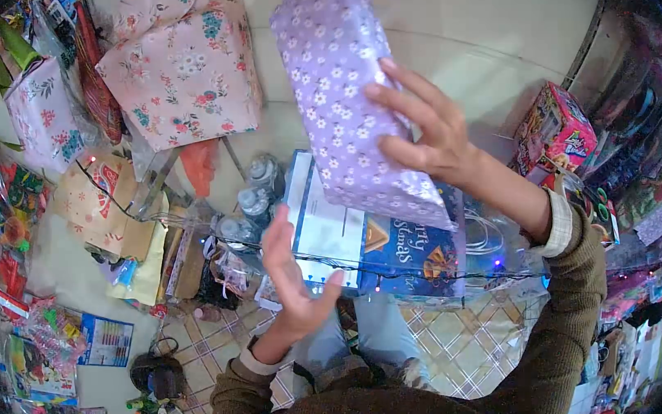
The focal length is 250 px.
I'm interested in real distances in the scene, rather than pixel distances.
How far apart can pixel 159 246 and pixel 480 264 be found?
0.924 m

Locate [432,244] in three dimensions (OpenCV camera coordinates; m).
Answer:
(0.194, 0.073, 0.450)

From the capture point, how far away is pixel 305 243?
425 mm

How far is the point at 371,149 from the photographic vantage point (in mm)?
192

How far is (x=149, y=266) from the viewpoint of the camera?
0.660 metres

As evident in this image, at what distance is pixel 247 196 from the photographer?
1.624ft

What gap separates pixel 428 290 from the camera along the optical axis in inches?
16.49

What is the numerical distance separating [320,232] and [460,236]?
10.88 inches

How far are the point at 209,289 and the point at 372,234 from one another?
0.788m

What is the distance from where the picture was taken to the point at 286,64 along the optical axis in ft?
0.625

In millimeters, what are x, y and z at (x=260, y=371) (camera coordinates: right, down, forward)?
(-102, 246, 306)

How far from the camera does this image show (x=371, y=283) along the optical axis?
0.420m

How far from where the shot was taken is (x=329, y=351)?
54.5 cm

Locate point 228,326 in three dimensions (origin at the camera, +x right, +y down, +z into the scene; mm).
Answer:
(-492, 586, 1054)

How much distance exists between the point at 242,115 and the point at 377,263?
33.0 cm

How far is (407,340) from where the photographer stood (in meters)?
0.563
